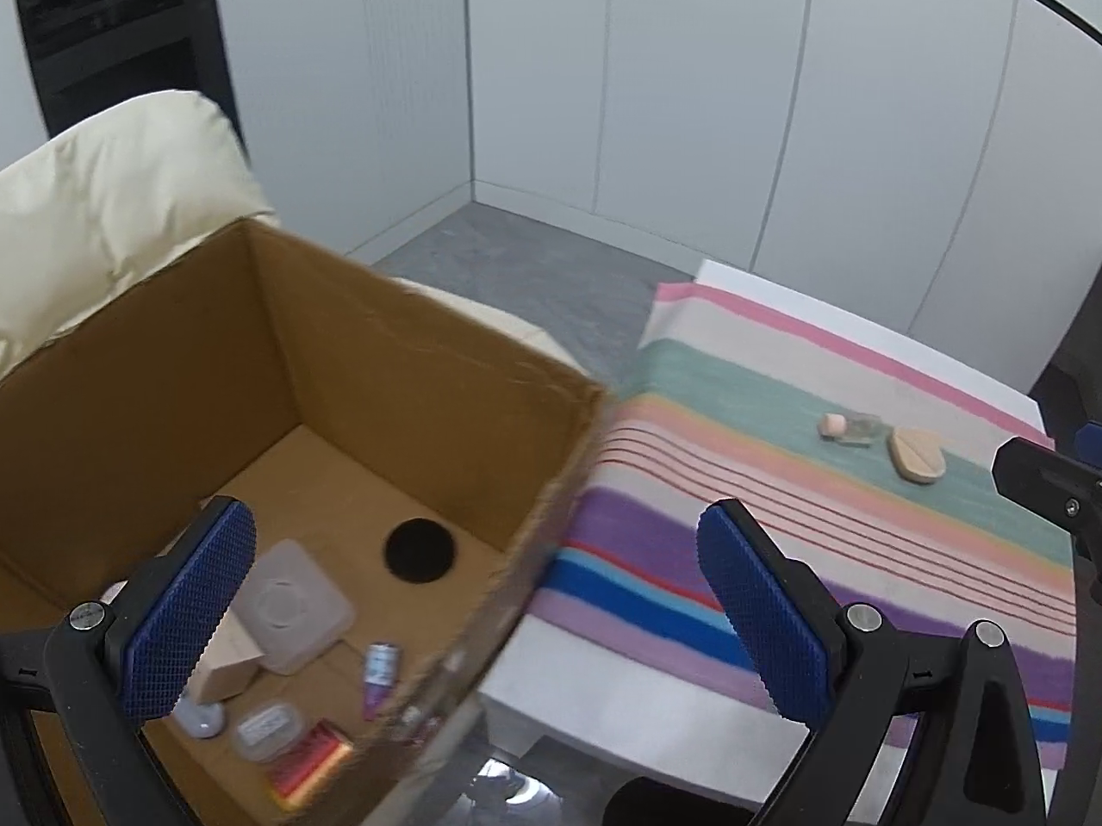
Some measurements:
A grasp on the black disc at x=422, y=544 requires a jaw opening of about 54 mm.
